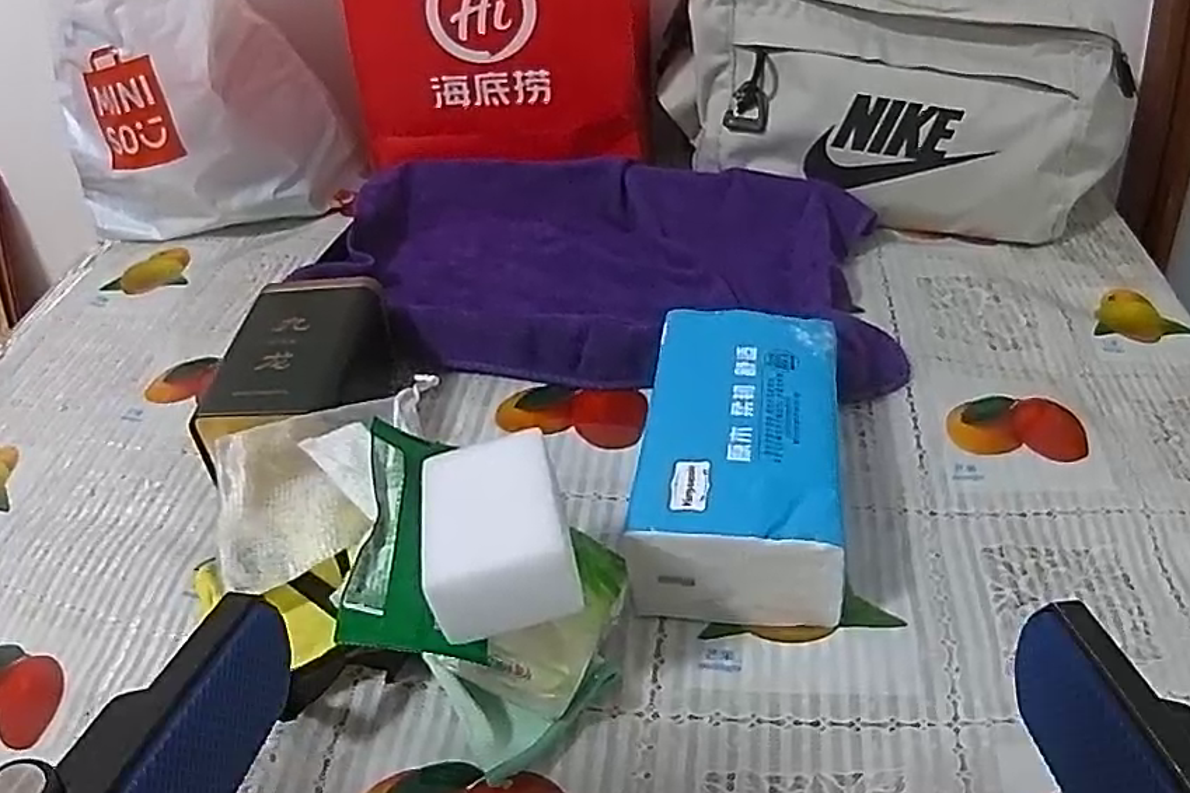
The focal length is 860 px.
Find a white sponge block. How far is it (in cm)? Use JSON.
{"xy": [492, 526], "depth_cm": 28.9}
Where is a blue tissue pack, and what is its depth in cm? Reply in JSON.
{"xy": [733, 500], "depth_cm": 33.8}
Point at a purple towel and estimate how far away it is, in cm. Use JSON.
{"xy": [547, 272], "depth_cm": 58.3}
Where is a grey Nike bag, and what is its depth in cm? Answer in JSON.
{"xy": [967, 114], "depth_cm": 58.5}
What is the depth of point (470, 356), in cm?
49.4
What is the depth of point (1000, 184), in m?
0.597
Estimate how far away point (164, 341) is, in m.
0.540
